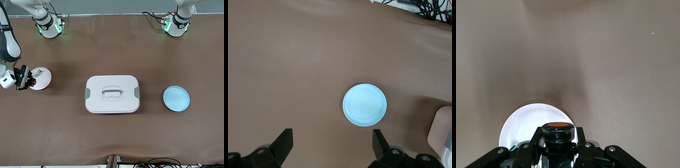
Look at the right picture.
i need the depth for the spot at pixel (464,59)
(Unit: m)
0.354 m
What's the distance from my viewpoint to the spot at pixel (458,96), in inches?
13.7 in
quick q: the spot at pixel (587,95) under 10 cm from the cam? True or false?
false
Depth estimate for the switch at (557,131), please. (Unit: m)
0.124 m
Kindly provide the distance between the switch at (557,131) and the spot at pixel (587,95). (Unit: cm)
19.1 cm
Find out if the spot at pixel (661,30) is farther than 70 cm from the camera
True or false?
false
